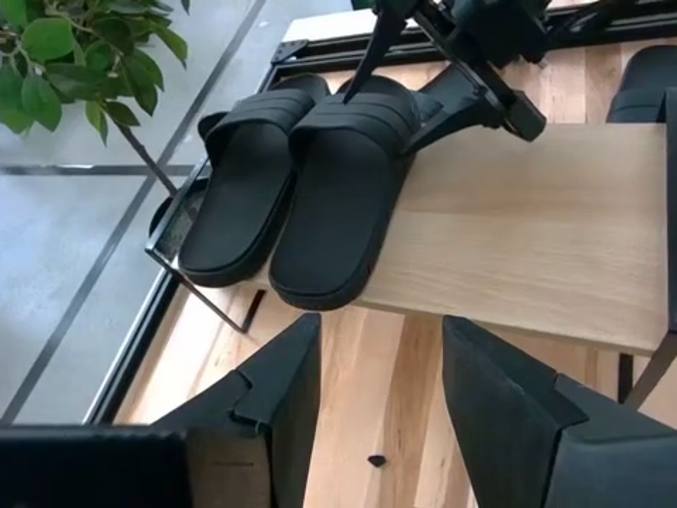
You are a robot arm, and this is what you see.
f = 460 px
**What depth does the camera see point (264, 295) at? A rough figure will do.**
23 inches.

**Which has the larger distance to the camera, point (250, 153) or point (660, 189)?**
Point (250, 153).

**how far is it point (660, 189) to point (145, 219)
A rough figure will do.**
81 inches.

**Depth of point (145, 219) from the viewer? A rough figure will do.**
81 inches.

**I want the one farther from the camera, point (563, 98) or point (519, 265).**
Point (563, 98).

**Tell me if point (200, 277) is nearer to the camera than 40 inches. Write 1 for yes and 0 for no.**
1

